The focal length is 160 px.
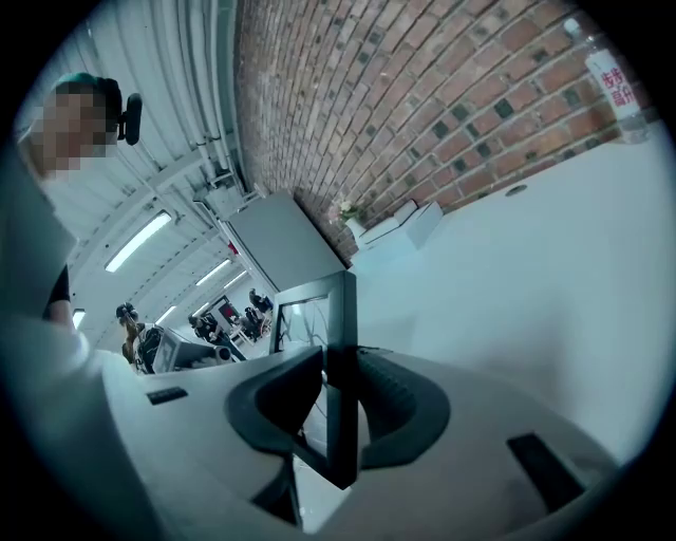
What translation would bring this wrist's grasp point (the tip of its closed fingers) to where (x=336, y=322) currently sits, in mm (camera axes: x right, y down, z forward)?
(5, -13, 2)

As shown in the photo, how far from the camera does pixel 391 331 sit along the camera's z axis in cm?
21.4

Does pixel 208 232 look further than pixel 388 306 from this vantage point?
Yes

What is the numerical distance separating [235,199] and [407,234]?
2894 mm

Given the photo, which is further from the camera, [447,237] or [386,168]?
[386,168]

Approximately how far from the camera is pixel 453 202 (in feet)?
1.455

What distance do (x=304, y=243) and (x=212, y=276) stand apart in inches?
182.70

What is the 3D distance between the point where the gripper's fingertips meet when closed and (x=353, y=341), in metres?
0.017

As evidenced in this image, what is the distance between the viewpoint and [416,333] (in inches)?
6.86

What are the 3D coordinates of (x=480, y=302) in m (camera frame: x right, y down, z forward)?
(0.152, 0.040, 0.137)

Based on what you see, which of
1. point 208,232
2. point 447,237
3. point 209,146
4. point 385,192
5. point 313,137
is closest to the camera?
point 447,237

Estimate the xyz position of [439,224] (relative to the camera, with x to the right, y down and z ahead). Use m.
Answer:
(0.317, -0.132, 0.447)

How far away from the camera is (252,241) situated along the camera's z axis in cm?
101.3

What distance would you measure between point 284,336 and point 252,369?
0.085 meters

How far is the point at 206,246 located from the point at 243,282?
1586mm

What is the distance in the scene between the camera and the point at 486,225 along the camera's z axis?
242 mm

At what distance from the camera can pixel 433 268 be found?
272mm

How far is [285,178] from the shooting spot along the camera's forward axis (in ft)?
3.875

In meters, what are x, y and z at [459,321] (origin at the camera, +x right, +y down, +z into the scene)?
(0.127, 0.059, 0.140)

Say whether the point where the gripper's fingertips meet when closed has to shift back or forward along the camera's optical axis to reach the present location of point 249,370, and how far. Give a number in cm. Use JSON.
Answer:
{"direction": "back", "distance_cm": 4.4}

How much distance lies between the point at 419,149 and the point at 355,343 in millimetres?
586

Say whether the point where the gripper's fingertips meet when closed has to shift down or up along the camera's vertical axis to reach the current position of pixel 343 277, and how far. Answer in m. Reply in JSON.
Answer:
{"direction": "up", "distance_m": 0.045}

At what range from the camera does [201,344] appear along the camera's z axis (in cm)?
16.2

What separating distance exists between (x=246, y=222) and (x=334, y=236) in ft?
2.139

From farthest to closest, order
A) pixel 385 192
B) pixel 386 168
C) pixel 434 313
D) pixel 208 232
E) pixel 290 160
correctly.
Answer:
pixel 208 232 > pixel 290 160 > pixel 385 192 > pixel 386 168 > pixel 434 313

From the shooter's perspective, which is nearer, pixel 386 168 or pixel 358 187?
pixel 386 168

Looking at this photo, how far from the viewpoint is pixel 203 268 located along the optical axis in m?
3.851
